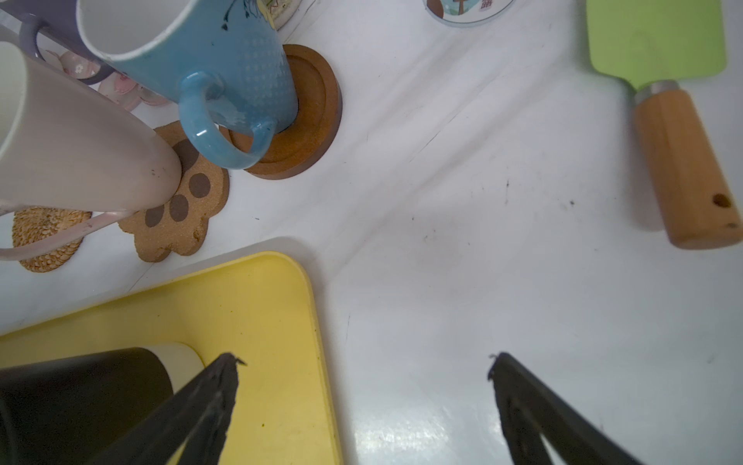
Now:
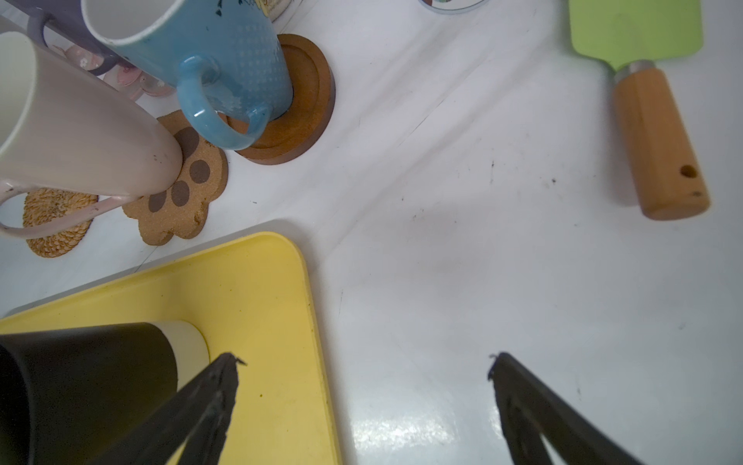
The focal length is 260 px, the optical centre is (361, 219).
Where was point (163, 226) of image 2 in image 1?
[160, 242]
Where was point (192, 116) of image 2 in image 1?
[194, 136]
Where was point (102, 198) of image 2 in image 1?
[96, 214]
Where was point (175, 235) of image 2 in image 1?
[173, 252]
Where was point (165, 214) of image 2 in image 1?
[163, 230]
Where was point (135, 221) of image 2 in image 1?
[131, 236]
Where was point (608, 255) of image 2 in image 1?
[631, 283]
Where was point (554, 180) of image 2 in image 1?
[572, 202]
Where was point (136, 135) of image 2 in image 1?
[133, 149]
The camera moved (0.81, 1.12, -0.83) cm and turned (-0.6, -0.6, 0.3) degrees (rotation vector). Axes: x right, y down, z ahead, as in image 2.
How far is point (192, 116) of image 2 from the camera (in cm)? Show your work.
In image 1: (194, 136)
Lens distortion: small
With the camera's turn undone = (194, 136) rotated by (0.6, 0.6, -0.3) degrees = (197, 134)
Parallax in y = 134 - 116 = 18 px
Pixels from centre = 134 - 219 = -85 px
Depth = (focal length · move down - pixels from centre · move ahead) / parallax = (260 · 1.12 - (-85) · (-0.83)) / 18 = (291.2 - 70.55) / 18 = 220.65 / 18 = 12.3 cm
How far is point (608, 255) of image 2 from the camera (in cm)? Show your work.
In image 1: (631, 283)
Lens distortion: small
With the camera's turn undone = (631, 283) rotated by (0.6, 0.6, -0.3) degrees = (636, 279)
Parallax in x = 636 - 608 = 28 px
Pixels from centre = 636 - 361 = 275 px
Depth = (focal length · move right - pixels from centre · move ahead) / parallax = (260 · 0.81 - 275 · (-0.83)) / 28 = (210.6 - (-228.25)) / 28 = 438.85 / 28 = 15.7 cm
